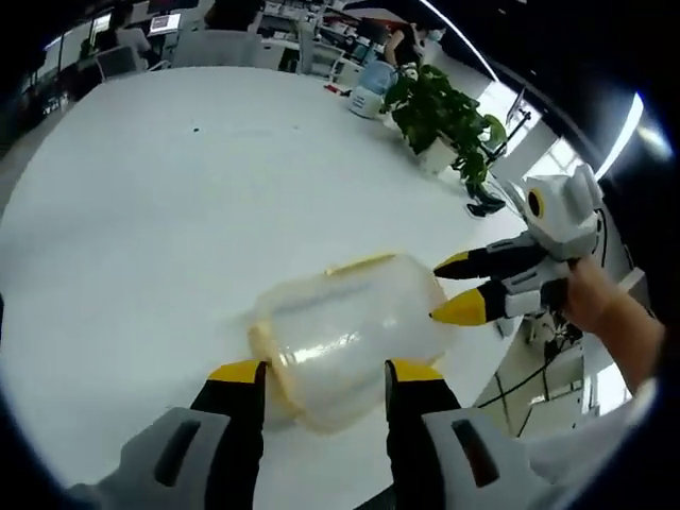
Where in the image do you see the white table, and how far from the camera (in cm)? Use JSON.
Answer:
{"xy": [159, 213], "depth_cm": 20.2}

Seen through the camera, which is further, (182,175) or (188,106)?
(188,106)

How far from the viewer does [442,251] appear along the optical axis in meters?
0.387

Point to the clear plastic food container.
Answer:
[350,345]

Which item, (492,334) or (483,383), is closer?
(483,383)

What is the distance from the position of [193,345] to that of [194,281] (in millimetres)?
64

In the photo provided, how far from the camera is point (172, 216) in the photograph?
0.209 m

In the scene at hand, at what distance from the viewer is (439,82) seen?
1.334 ft

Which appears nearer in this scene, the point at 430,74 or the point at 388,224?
the point at 388,224

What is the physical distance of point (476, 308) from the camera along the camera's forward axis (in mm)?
185

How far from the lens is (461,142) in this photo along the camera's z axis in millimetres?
462

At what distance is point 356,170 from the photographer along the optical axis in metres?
0.408

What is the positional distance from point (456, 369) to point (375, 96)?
2.459ft

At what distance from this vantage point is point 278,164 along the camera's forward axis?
1.077 ft

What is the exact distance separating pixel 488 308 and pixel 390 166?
0.402 m

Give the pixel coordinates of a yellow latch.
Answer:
(361, 262)

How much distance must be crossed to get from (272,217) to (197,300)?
5.36 inches

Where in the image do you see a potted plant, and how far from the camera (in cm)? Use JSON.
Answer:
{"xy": [445, 122], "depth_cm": 43.6}

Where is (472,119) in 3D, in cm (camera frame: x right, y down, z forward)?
(34.4, -34.7, 41.0)

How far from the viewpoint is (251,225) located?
24.9 cm

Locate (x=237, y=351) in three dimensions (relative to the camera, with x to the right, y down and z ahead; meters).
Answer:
(-0.088, 0.084, 0.175)
